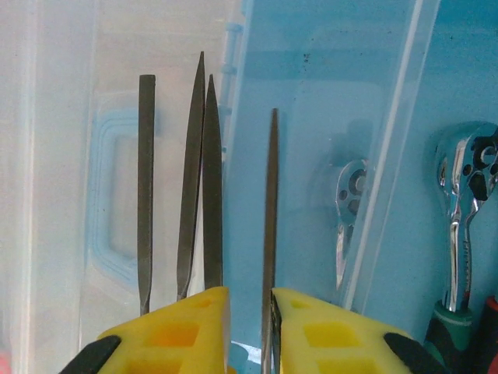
- the file at x=270, y=195 separation from fingertips: 10 cm
- the ratchet at x=467, y=202 side relative to gripper (left/right): right
- forward distance from fingertips along the tool axis to the ratchet at x=467, y=202: 6 cm
